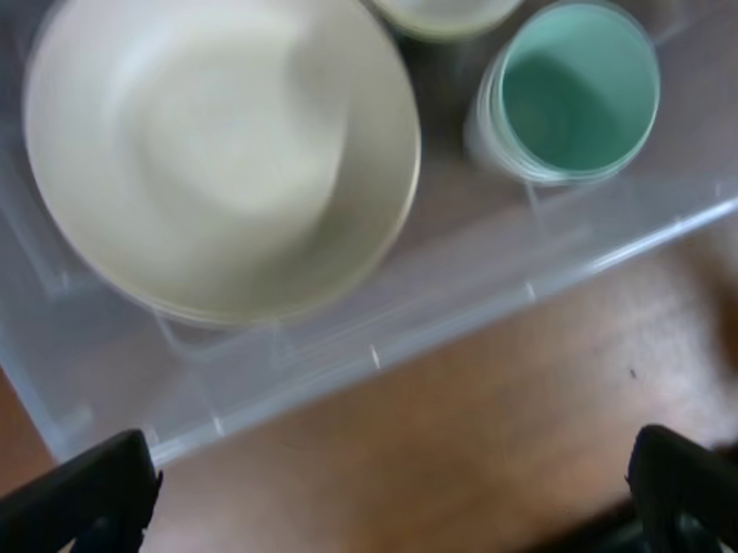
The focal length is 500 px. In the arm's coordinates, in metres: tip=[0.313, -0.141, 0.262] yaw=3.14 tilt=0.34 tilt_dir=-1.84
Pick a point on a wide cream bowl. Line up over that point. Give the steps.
Wide cream bowl: at (220, 154)
Spot straight below the gripper: (362, 276)
Gap right in the picture: about -0.090 m
Gap up in the picture: about 0.082 m
Picture right, in the arm's axes = (cos(yaw), sin(yaw)) = (cos(3.14), sin(3.14)) = (-1.000, 0.002)
Picture up, in the arm's axes = (-sin(yaw), cos(yaw)) = (-0.002, -1.000)
Move = gap right * picture right + gap up * picture up = -0.090 * (-1.000, 0.002) + 0.082 * (-0.002, -1.000) = (0.090, -0.082) m
Target = tip + move = (0.313, -0.141) + (0.090, -0.082) = (0.403, -0.223) m
Length of the move = sqrt(0.090^2 + (-0.082)^2) = 0.122 m
Lined up before moving (within 0.02 m)? 0.122 >= 0.02, so no
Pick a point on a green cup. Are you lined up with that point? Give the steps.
Green cup: at (578, 89)
Spot straight below the gripper: (362, 276)
Gap right in the picture: about 0.124 m
Gap up in the picture: about 0.119 m
Picture right, in the arm's axes = (cos(yaw), sin(yaw)) = (cos(3.14), sin(3.14)) = (-1.000, 0.002)
Picture up, in the arm's axes = (-sin(yaw), cos(yaw)) = (-0.002, -1.000)
Move = gap right * picture right + gap up * picture up = 0.124 * (-1.000, 0.002) + 0.119 * (-0.002, -1.000) = (-0.124, -0.119) m
Target = tip + move = (0.313, -0.141) + (-0.124, -0.119) = (0.189, -0.260) m
Length of the move = sqrt((-0.124)^2 + (-0.119)^2) = 0.172 m
Lined up (within 0.02 m)? 0.172 >= 0.02, so no
